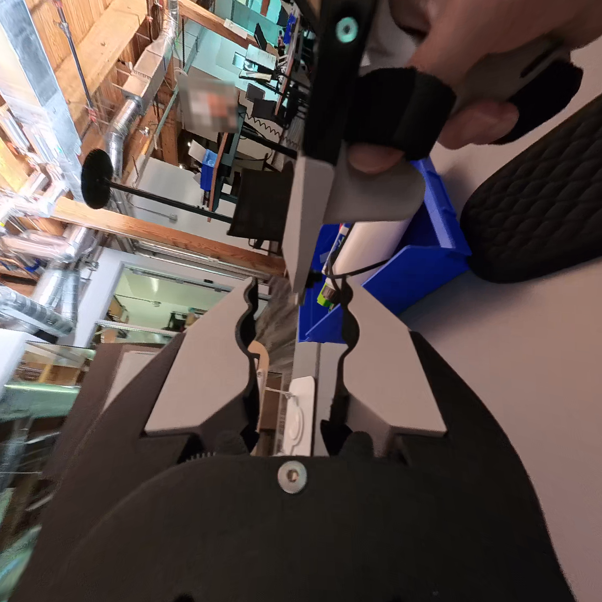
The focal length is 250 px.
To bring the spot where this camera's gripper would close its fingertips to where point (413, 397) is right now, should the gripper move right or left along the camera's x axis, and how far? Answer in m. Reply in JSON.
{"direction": "right", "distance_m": 0.032}

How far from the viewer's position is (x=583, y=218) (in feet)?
0.64

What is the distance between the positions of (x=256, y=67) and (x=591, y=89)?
407.9 cm

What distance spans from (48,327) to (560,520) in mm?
3745

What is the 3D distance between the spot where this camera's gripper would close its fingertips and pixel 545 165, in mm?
256

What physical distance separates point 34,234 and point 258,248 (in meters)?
2.46

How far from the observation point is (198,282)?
4297mm

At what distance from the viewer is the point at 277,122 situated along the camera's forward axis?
13.460ft

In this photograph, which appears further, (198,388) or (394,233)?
(394,233)

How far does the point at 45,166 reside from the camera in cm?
251.5

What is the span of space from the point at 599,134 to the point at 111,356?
2.706 feet

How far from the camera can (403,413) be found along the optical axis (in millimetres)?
65

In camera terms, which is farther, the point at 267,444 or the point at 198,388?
the point at 267,444

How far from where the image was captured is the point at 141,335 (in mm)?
3979

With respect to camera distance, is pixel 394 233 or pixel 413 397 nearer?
pixel 413 397

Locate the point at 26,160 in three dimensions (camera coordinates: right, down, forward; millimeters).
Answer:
(-2763, -1412, 2542)

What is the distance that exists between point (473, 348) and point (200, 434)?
294mm

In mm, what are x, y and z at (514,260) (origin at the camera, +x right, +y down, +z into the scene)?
(197, -38, 233)

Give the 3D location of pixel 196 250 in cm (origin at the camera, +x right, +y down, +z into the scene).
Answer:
(-127.9, -61.2, 308.8)

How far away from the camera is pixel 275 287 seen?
447.4cm

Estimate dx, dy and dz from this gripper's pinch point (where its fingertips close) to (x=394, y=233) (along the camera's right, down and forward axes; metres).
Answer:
(0.133, -0.081, 0.206)

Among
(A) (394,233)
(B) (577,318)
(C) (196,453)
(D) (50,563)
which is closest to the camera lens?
(D) (50,563)

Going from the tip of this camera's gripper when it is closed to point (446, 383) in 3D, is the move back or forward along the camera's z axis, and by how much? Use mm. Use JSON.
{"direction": "back", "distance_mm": 80}

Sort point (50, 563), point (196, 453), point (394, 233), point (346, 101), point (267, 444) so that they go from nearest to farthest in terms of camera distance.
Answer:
point (50, 563) < point (196, 453) < point (346, 101) < point (394, 233) < point (267, 444)

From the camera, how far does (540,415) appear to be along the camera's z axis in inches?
8.10

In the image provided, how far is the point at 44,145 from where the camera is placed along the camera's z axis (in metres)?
2.15

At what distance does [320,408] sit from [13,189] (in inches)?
136.50
